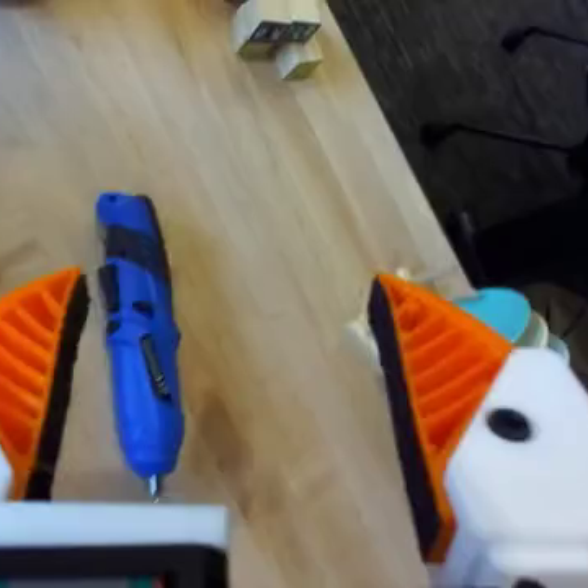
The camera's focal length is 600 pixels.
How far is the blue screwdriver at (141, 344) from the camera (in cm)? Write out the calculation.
Actual span ≈ 4.9 cm
Opposite edges: (108, 348), (178, 340)
Span in the image = √((178 − 108)² + (348 − 340)²) = 70 px
Depth = focal length × actual span ÷ span in the image = 600 × 4.9 ÷ 70 = 42.0 cm
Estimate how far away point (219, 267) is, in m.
0.491
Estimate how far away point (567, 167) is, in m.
1.843
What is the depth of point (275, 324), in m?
0.499
